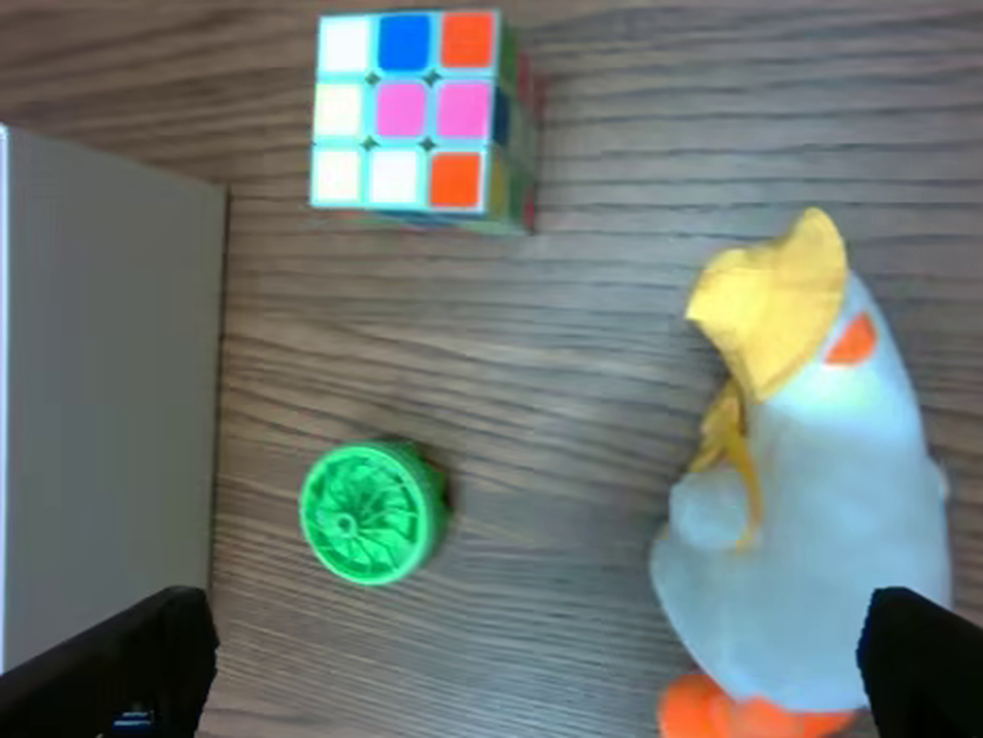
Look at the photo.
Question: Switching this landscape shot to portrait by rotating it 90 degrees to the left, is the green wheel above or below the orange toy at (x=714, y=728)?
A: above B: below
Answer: B

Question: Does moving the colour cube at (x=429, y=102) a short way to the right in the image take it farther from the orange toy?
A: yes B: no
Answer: B

